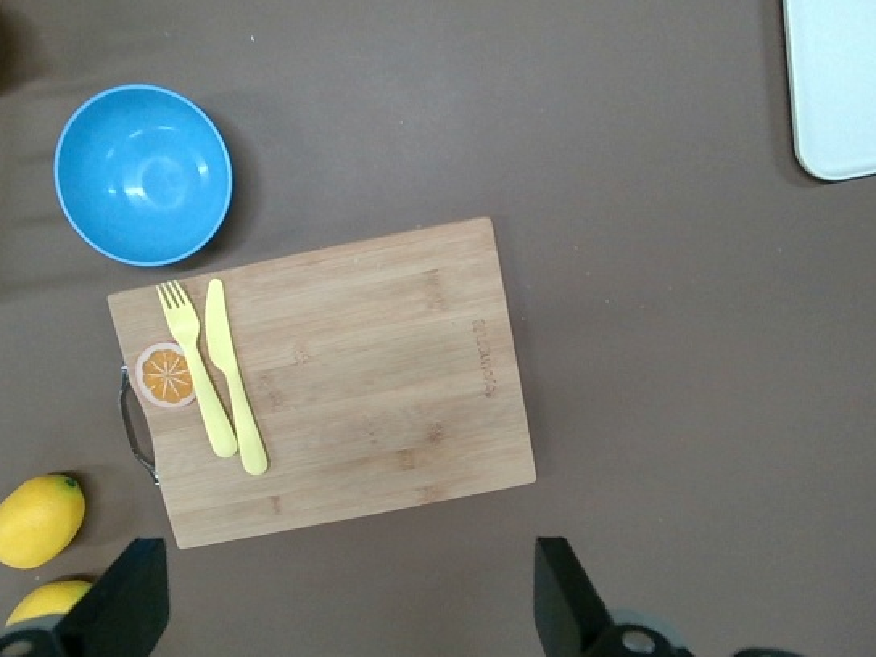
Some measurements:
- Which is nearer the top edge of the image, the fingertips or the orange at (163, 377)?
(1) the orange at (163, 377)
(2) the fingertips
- 1
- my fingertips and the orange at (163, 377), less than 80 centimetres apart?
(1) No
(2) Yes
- 2
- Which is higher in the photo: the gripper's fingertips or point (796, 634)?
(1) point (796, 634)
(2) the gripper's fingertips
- 2
